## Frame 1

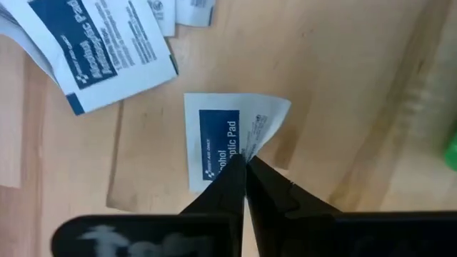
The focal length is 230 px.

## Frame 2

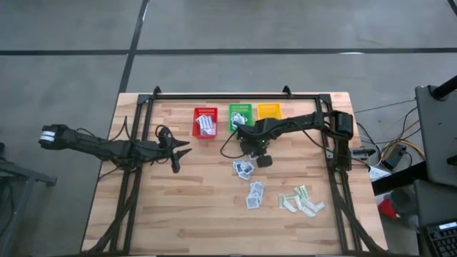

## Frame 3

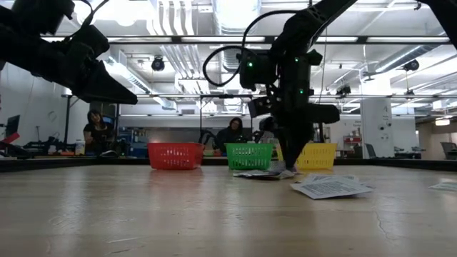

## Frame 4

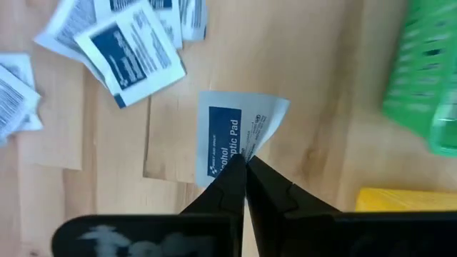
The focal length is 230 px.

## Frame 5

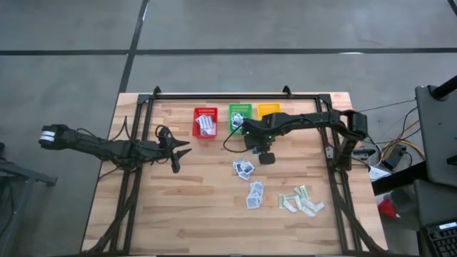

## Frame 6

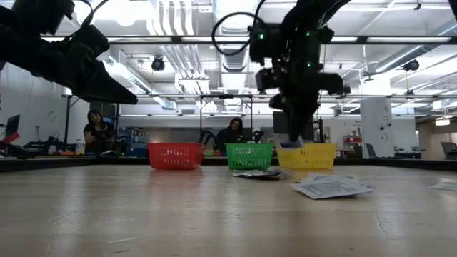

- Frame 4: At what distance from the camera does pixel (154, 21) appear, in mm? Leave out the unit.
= 143
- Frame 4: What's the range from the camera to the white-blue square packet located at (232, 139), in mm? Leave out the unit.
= 110
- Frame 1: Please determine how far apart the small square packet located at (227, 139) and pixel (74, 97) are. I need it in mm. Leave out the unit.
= 70
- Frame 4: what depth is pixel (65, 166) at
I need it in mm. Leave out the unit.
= 165
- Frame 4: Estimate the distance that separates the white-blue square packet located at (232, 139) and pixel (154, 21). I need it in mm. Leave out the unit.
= 92
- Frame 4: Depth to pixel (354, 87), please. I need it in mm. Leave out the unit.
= 160
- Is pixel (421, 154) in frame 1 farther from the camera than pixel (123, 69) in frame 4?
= no
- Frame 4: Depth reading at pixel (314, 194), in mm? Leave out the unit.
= 174
